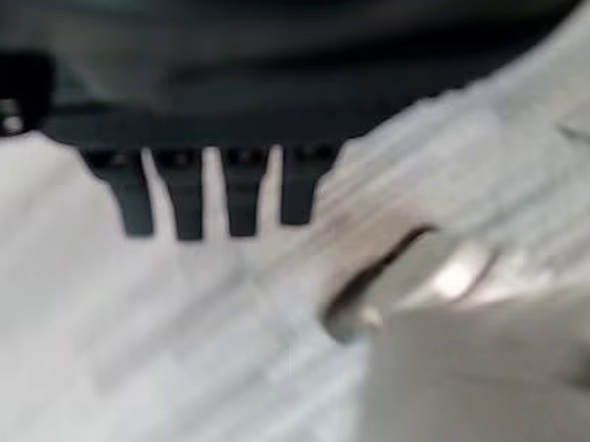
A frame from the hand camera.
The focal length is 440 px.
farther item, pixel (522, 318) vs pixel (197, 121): Pixel (522, 318).
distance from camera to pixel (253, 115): 9 centimetres.
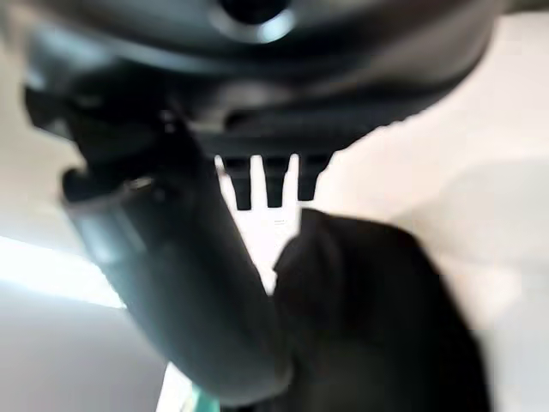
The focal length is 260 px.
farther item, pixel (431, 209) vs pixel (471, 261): Pixel (431, 209).
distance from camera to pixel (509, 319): 18 centimetres.
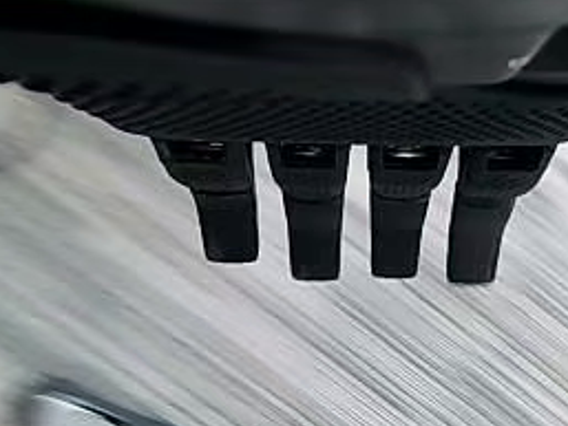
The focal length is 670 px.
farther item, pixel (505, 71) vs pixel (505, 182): Pixel (505, 182).
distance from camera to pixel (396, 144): 11 centimetres.
